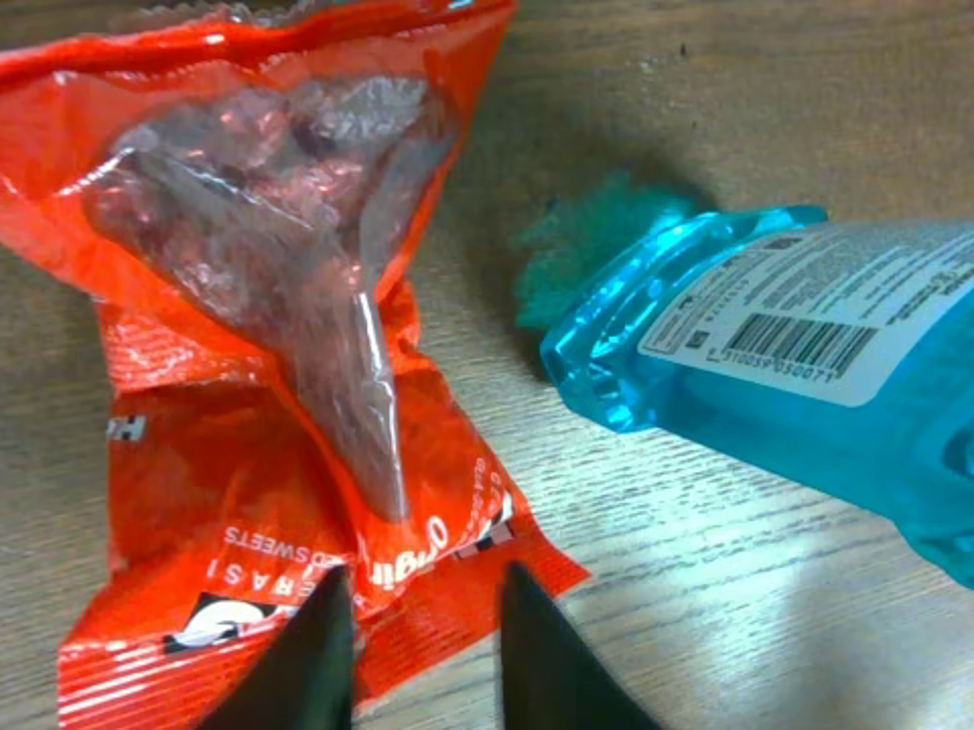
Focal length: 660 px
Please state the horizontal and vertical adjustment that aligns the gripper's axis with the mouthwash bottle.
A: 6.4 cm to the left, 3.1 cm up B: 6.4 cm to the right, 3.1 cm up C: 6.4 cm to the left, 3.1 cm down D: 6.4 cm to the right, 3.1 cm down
B
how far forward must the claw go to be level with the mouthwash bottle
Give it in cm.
1.9 cm
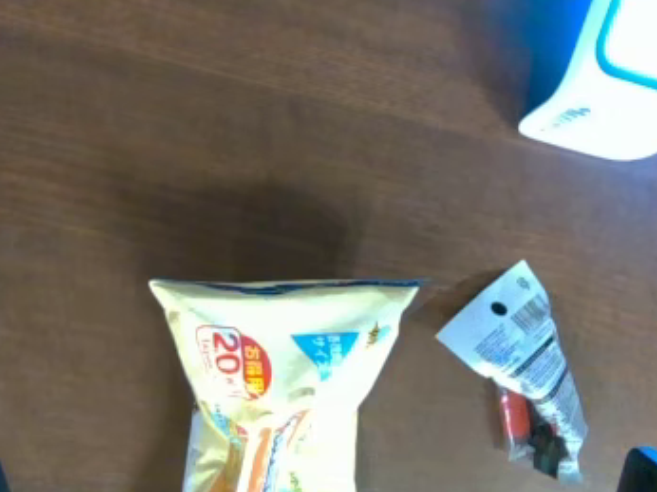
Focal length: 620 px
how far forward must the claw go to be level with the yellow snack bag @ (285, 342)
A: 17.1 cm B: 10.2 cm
A
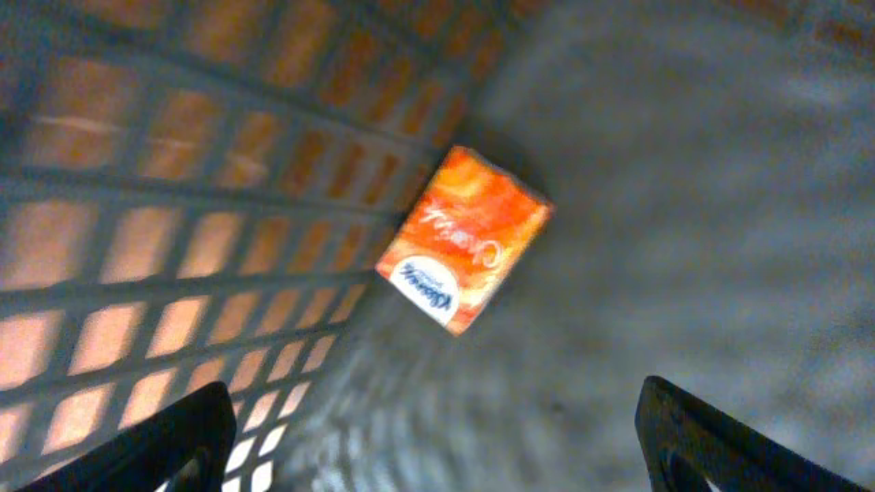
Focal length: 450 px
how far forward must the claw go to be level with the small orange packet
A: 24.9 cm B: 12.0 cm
B
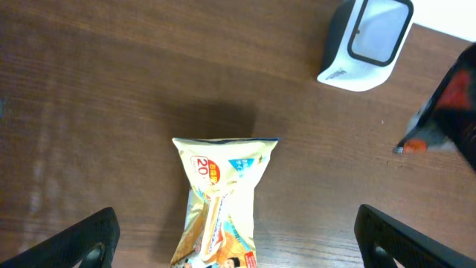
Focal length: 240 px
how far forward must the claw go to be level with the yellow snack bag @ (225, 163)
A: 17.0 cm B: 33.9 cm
A
